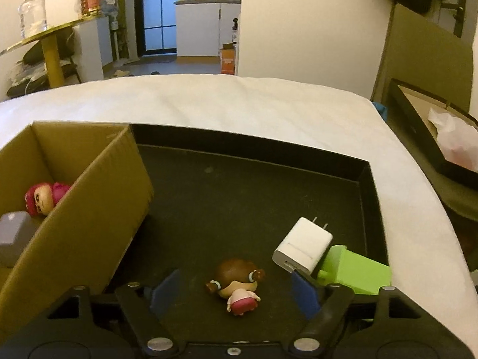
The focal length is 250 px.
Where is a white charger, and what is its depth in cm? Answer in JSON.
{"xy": [304, 248], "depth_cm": 20.1}
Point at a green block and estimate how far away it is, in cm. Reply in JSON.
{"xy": [357, 271], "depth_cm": 15.6}
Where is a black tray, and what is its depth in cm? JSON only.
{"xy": [366, 179], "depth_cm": 26.0}
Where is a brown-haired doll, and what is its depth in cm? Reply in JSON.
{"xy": [237, 288], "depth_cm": 17.1}
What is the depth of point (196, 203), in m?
0.252
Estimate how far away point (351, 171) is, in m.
0.278
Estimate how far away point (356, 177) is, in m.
0.280
